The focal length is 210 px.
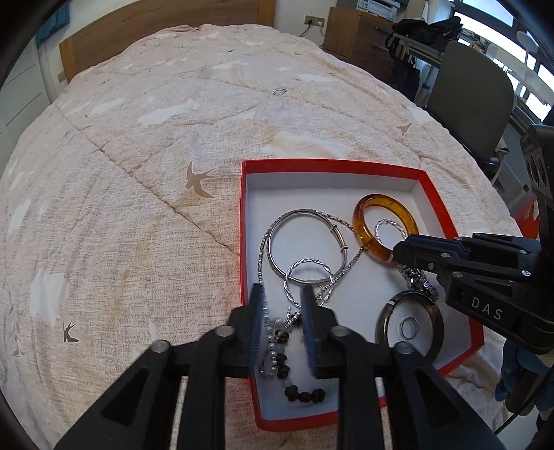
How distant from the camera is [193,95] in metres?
0.331

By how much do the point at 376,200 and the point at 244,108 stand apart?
0.256 meters

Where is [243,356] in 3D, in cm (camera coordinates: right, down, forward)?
(-1.4, 4.4, 6.9)

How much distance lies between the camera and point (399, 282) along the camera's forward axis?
17.3 cm

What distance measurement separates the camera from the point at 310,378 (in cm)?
13.0

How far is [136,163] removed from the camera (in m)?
0.217

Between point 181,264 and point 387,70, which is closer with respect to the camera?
point 181,264

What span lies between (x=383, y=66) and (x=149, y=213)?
1.805 metres

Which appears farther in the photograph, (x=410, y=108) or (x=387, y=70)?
(x=387, y=70)

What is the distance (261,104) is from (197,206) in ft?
0.799

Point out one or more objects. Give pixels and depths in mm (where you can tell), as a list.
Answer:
- amber bangle (384,227)
- dark round bangle (410,325)
- silver chain necklace (262,249)
- dark bead bracelet (301,395)
- beige quilt (155,172): 207 mm
- red box (332,165): 191 mm

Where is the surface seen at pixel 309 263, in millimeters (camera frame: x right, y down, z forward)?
(23, 23, 175)

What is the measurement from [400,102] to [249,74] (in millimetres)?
366

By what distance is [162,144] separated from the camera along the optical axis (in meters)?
0.238

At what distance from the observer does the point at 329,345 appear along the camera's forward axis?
0.236 ft

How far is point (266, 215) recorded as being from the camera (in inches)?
7.61

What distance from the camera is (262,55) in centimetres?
52.9
